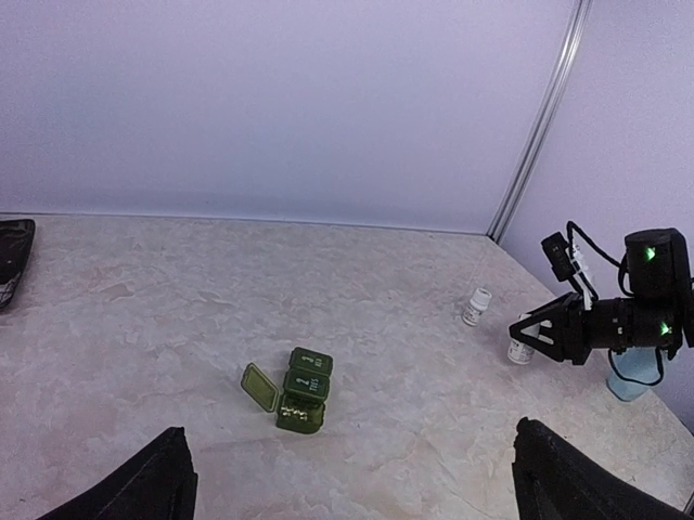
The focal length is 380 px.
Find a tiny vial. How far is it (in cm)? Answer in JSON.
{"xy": [478, 303], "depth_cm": 52.5}
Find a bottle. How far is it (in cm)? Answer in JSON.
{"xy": [637, 363], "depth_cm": 43.2}
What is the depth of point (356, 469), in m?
0.296
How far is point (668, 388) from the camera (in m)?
0.526
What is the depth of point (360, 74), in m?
0.596
